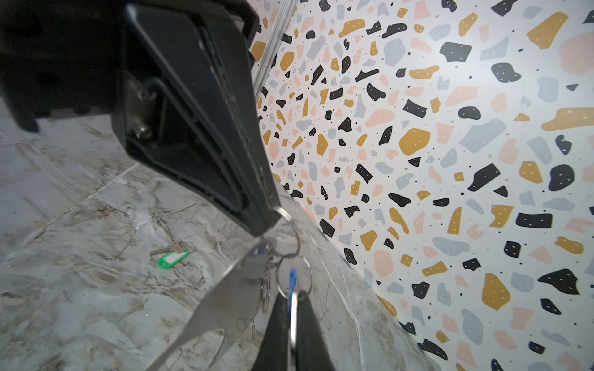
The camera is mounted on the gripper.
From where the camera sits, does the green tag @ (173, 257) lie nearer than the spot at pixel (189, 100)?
Nope.
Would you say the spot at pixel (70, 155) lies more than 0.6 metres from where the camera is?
Nope.
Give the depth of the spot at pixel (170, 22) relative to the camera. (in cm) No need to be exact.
Maybe 7 centimetres.
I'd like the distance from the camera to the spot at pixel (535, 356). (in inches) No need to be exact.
The camera is 15 inches from the spot at pixel (535, 356).
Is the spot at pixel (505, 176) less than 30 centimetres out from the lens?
Nope.
